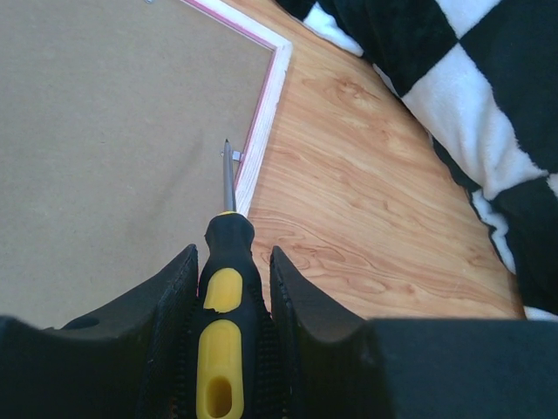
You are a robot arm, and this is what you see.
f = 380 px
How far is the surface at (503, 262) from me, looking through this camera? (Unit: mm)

Roughly 446 mm from the viewpoint.

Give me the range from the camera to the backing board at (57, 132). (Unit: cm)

23.6 cm or so.

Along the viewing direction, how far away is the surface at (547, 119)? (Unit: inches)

12.0 in, roughly.

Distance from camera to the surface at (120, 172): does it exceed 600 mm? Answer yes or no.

No.

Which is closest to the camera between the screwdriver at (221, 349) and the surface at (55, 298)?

The screwdriver at (221, 349), it seems.

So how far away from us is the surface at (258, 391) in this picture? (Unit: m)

0.094 m or so.

